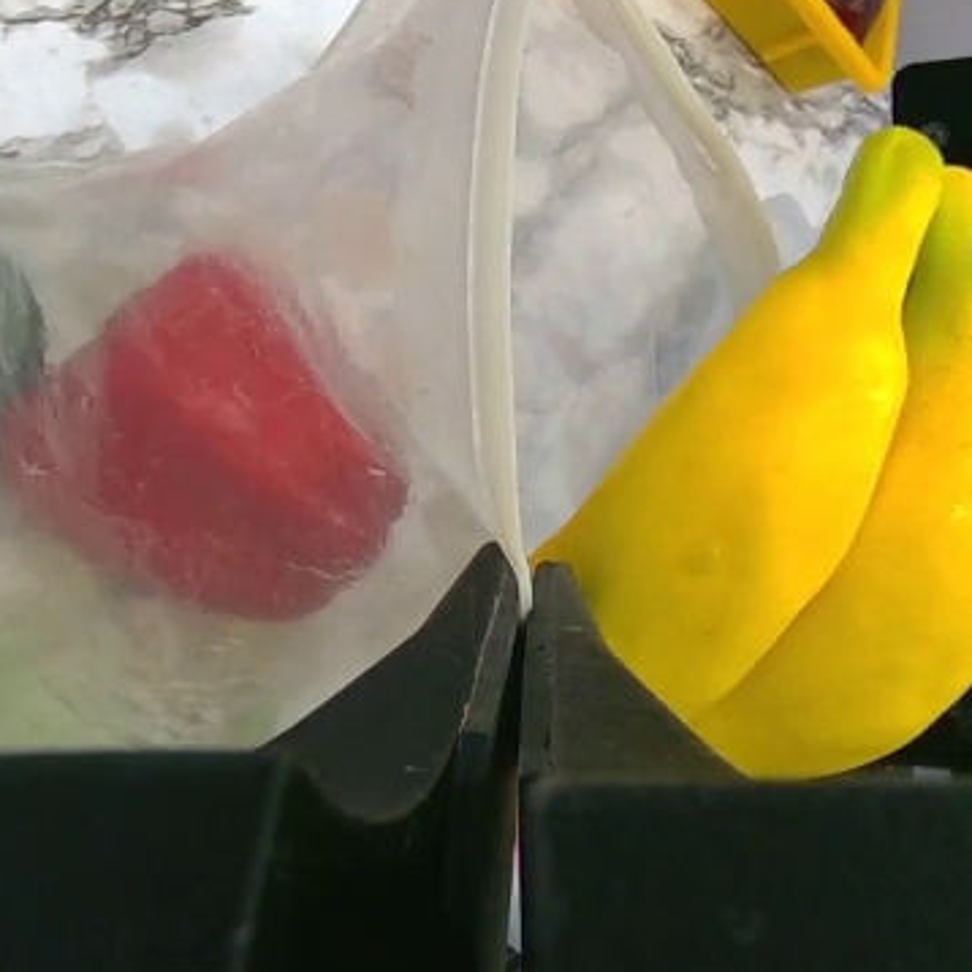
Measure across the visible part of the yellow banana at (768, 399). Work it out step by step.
True size ≈ 2.8 cm
Edges: (710, 353), (872, 481)
Size in pixels = √((872 - 710)² + (481 - 353)²) = 206 px
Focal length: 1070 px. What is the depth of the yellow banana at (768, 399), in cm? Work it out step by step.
Depth = focal length · true size / size in pixels = 1070 · 2.8 / 206 = 14.5 cm
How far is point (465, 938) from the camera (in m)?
0.07
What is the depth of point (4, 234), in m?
0.31
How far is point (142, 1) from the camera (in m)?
0.37
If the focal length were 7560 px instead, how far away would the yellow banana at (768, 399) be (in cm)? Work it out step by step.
Depth = focal length · true size / size in pixels = 7560 · 2.8 / 206 = 102.8 cm
